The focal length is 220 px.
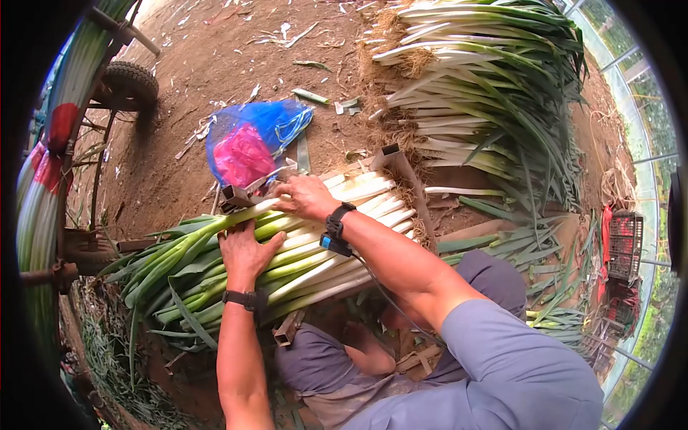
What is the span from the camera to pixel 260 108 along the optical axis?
2.284 feet

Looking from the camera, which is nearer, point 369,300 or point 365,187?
point 365,187

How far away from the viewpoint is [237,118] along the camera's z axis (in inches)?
27.07

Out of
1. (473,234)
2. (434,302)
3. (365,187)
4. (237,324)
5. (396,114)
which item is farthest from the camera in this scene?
(473,234)

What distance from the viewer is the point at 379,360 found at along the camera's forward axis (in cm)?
53.8

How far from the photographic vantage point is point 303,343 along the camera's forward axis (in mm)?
361

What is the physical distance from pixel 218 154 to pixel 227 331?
659 millimetres

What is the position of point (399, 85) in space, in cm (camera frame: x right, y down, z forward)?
(15.0, -42.1, 57.5)

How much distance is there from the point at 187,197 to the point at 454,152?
1.05 m

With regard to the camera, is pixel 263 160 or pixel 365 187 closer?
pixel 365 187

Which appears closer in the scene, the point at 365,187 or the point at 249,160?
the point at 365,187

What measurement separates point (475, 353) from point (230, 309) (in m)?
0.38

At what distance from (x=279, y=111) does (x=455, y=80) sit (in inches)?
24.78

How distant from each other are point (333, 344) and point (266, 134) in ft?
2.30

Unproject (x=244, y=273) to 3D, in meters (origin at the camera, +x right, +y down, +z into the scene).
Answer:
(-0.199, 0.096, 0.370)

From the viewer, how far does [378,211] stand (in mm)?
497

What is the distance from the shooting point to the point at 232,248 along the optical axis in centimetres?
39.7

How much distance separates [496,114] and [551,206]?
535 millimetres

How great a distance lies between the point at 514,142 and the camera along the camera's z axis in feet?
1.89

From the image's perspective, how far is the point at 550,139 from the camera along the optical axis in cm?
49.2

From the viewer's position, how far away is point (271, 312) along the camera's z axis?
42.8 cm

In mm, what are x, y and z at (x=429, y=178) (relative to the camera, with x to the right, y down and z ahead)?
(272, -149, 719)

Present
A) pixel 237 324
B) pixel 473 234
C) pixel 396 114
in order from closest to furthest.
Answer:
pixel 237 324, pixel 396 114, pixel 473 234
